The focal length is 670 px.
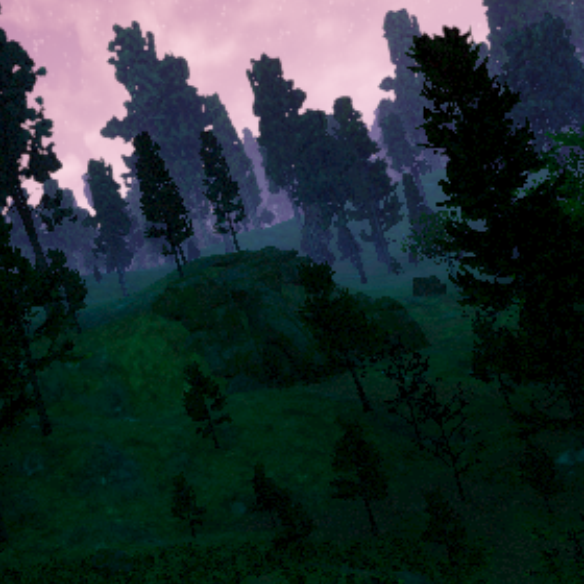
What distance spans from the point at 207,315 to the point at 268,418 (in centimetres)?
1343

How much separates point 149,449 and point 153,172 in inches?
1276

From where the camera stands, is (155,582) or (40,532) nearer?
(155,582)

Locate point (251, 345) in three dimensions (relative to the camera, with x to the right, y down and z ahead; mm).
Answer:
(-4194, 4590, 60700)

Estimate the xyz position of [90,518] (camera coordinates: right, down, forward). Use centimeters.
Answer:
(-1233, 1353, 3973)

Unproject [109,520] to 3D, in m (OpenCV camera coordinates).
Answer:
(-11.12, 13.52, 39.62)

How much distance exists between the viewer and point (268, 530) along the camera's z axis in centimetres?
3970

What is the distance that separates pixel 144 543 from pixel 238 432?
525 inches

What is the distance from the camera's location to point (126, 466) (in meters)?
45.1

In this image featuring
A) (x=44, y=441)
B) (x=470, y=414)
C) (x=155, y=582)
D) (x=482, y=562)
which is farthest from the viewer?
(x=470, y=414)

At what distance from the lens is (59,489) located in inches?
1666

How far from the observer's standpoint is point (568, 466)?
41882 mm

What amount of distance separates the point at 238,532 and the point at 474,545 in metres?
12.2

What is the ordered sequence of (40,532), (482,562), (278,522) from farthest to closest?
1. (278,522)
2. (40,532)
3. (482,562)

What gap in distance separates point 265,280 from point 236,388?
19172 millimetres

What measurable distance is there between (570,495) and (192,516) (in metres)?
20.4

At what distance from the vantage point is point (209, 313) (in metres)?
61.5

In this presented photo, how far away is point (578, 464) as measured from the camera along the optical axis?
41783mm

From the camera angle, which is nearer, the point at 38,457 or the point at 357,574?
the point at 357,574

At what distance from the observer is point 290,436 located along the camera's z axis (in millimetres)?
49021

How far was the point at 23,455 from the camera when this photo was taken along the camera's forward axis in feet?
149

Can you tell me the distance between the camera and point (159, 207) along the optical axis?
68211 mm

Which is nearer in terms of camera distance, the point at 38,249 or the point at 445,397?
the point at 445,397
